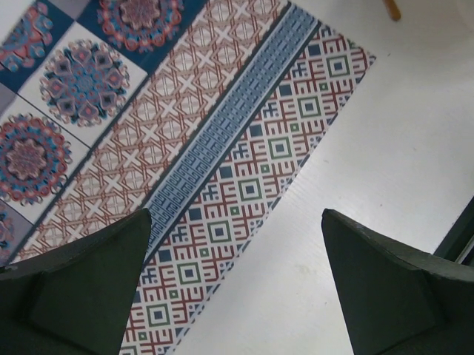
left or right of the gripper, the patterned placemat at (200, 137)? I'm going with left.
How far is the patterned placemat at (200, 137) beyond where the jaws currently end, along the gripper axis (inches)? It's 7.2 inches.
